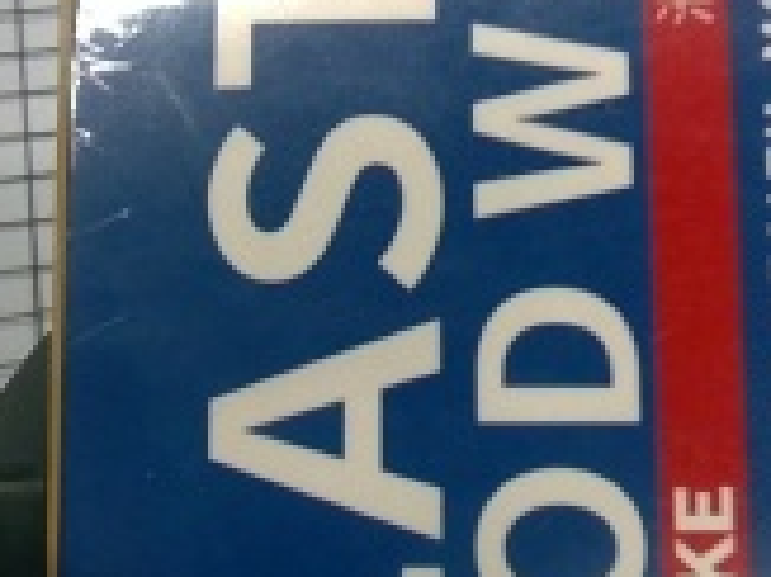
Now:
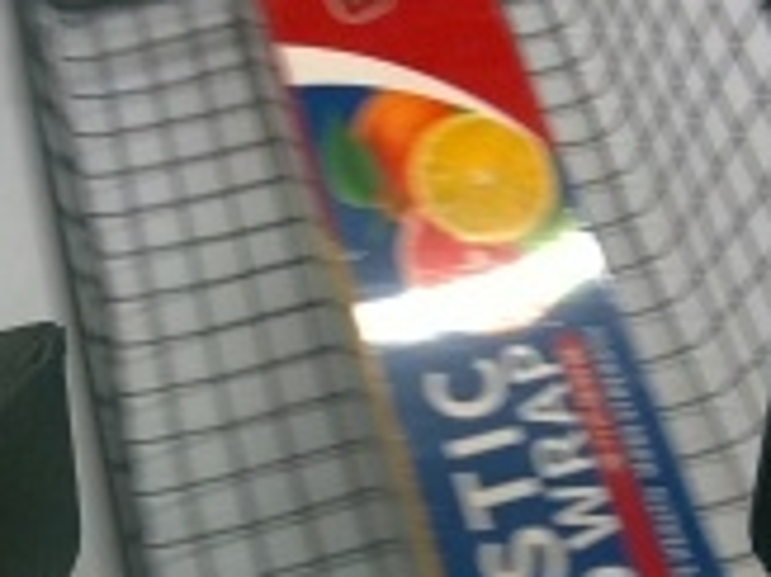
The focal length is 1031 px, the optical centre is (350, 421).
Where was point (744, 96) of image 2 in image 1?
hidden
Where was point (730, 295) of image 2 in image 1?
hidden
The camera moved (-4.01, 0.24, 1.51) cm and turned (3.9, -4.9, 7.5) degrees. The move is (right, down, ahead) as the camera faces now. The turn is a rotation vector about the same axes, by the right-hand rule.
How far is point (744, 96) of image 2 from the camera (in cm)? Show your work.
Same point in image 1: hidden, so can't triangulate
Estimated depth ~ 28.4 cm
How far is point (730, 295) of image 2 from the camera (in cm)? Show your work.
Same point in image 1: hidden, so can't triangulate
Estimated depth ~ 26.4 cm
